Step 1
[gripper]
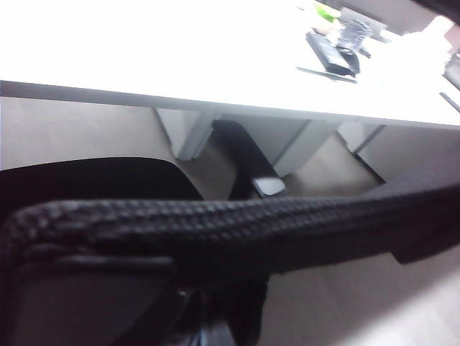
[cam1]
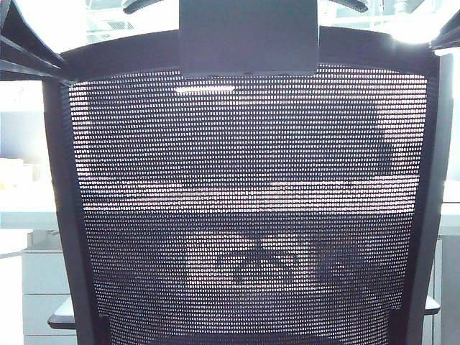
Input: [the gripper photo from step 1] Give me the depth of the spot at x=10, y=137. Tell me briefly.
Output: That's 119.5 centimeters.
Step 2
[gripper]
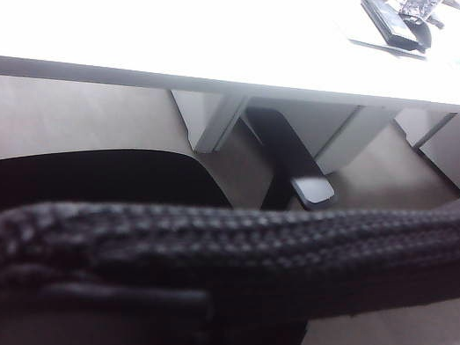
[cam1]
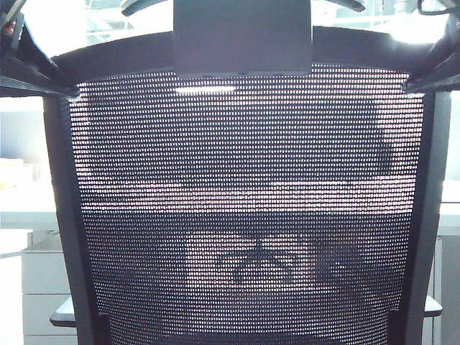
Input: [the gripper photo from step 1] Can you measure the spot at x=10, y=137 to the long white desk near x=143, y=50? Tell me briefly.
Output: They're about 92.9 centimeters apart.
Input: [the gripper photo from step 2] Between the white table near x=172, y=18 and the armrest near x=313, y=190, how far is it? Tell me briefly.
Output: 33.4 centimeters
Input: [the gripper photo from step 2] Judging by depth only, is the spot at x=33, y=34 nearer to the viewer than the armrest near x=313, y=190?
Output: yep
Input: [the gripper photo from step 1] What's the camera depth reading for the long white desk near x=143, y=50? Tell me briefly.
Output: It's roughly 55.4 centimeters from the lens.
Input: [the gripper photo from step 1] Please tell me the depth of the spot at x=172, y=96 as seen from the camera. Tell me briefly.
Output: The spot at x=172, y=96 sits about 50.9 centimeters away.
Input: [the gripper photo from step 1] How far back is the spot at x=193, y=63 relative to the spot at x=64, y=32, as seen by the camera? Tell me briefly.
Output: Close to 11.8 centimeters.
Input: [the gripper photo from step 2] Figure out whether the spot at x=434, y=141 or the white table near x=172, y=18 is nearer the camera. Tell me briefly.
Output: The white table near x=172, y=18 is closest.
